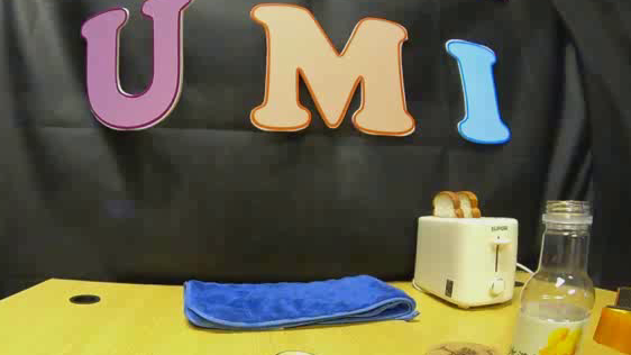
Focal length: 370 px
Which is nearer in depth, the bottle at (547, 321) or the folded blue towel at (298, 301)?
The bottle is in front.

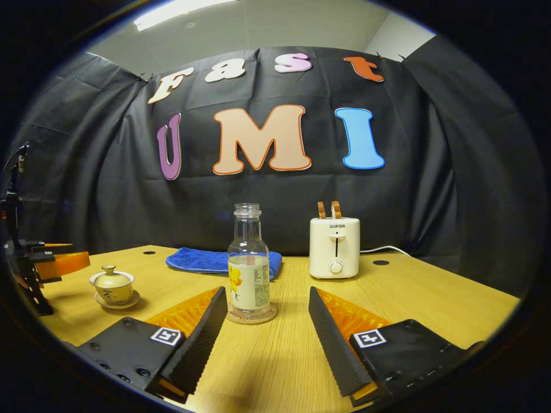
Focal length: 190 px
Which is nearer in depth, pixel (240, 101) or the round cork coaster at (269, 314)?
The round cork coaster at (269, 314) is in front.

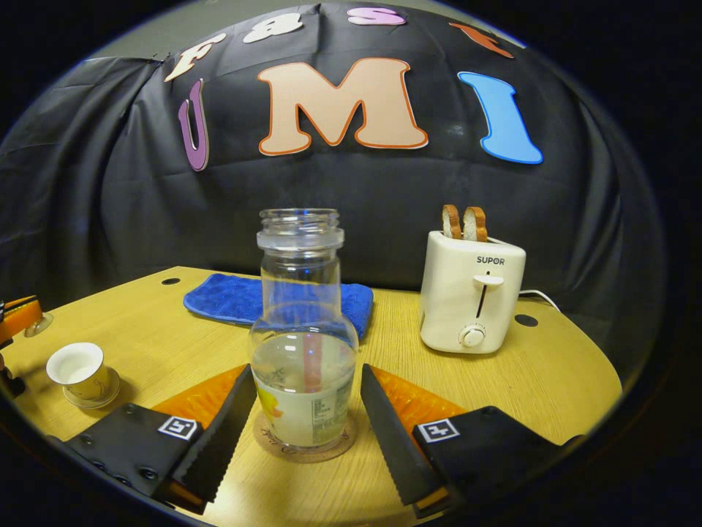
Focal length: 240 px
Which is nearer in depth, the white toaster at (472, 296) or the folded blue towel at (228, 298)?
The white toaster is in front.

